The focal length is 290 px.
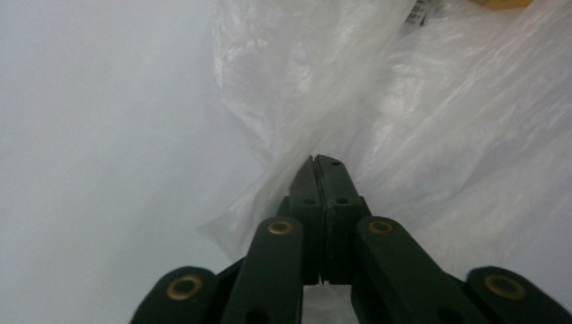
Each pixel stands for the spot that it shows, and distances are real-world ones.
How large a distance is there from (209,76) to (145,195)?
6.2 centimetres

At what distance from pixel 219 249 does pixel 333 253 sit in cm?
4.2

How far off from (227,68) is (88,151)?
7.9 centimetres

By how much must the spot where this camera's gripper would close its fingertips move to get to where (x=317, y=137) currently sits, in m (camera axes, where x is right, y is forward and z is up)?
(0.003, 0.004, 0.018)

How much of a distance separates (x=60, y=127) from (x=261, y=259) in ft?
0.473

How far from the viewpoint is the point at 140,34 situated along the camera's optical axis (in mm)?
158

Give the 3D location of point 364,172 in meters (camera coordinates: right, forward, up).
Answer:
(0.030, 0.113, -0.004)

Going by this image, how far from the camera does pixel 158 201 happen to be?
12.7 cm

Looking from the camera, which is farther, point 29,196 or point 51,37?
point 51,37

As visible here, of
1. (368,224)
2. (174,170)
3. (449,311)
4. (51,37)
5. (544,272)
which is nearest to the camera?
(449,311)

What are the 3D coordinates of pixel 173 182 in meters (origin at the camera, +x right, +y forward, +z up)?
(-0.050, 0.128, -0.009)

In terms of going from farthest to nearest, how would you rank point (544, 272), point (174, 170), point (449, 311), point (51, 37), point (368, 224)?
point (51, 37), point (174, 170), point (544, 272), point (368, 224), point (449, 311)

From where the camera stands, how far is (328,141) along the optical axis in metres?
0.120

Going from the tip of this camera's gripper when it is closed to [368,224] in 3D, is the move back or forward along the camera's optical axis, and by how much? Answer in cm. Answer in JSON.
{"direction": "back", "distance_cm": 4.1}

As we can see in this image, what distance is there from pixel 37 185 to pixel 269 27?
134mm

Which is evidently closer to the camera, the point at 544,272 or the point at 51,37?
the point at 544,272

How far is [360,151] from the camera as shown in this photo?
0.117 m

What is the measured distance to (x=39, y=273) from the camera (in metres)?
0.125

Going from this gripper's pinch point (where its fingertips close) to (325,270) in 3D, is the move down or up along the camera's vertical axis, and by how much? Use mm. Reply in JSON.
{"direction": "down", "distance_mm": 22}

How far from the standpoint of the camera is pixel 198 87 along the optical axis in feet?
0.465

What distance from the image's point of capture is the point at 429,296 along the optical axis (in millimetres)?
51

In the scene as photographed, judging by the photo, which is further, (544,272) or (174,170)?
(174,170)

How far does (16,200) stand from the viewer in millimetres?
138

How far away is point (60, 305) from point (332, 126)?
135mm

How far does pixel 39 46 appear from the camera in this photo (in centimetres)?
16.7

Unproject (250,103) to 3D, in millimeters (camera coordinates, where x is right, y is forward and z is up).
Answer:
(-15, 124, 25)

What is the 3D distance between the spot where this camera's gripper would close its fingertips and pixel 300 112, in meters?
0.029
